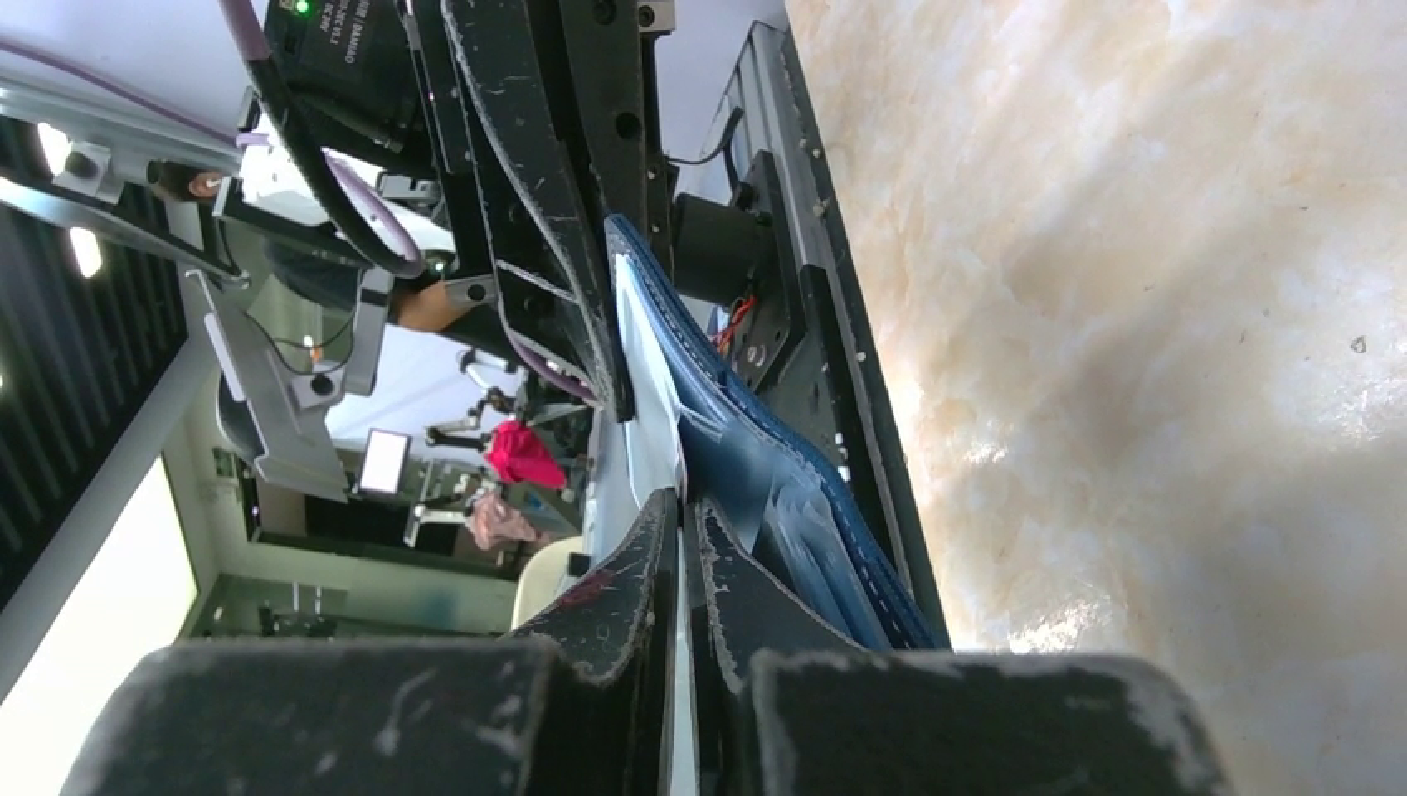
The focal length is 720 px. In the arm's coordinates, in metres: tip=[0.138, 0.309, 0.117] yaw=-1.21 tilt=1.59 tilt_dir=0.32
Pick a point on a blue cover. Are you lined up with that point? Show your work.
Blue cover: pixel (778, 490)
Going straight down, the gripper lands at: (1089, 595)
Gap right in the image ≈ 0.022 m (as if seen from straight overhead; perspective puts the point's pixel left of the landing spot)
Gap up in the image ≈ -0.009 m (as if seen from straight overhead; perspective puts the point's pixel above the landing spot)
Image right, in the arm's axes = (cos(yaw), sin(yaw)) = (cos(-1.21), sin(-1.21)) = (0.353, -0.936)
Image up, in the arm's axes = (-sin(yaw), cos(yaw)) = (0.936, 0.353)
Move = gap right × image right + gap up × image up = 0.022 × (0.353, -0.936) + (-0.009) × (0.936, 0.353) = (-0.001, -0.024) m
Goal = tip + move = (0.138, 0.309) + (-0.001, -0.024) = (0.137, 0.285) m
Distance to move = √((-0.001)² + (-0.024)²) = 0.024 m
Lined up (within 0.02 m)? 0.024 ≥ 0.02, so no
